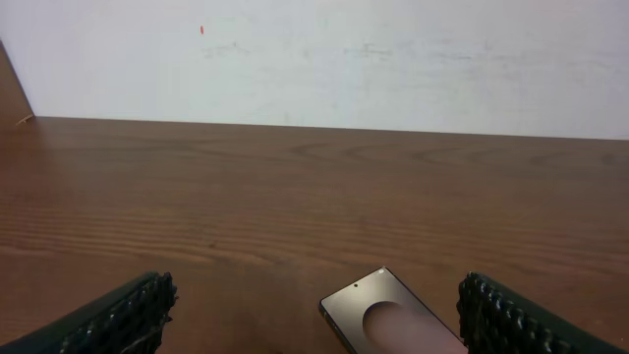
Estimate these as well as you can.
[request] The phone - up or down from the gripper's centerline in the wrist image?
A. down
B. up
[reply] A. down
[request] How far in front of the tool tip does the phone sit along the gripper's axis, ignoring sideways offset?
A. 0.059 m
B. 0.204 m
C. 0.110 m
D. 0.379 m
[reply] C. 0.110 m
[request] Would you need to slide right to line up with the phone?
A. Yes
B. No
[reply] A. Yes
